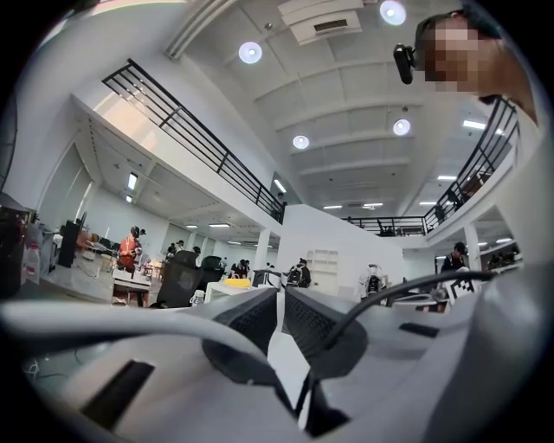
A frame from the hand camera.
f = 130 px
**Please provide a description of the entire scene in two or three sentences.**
The photograph shows a spacious white indoor hall seen through a wide-angle lens, with a high ceiling and an upper level bordered by dark railings. Several people and various pieces of equipment are visible across the floor, and a person's blurred face appears at the upper right. Dark gripper jaws and cables occupy the foreground.

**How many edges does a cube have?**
Twelve edges

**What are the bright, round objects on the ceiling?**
Ceiling lights

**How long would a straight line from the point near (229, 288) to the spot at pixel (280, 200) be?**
5.10 m

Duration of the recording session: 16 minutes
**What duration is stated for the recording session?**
16 minutes

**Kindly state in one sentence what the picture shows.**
The picture shows a wide-angle view, past a gripper, of a large white workspace with people, equipment and a railed upper level.

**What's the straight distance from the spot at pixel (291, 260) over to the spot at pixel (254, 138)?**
4.17 m

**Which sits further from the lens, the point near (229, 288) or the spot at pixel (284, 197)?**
The spot at pixel (284, 197)

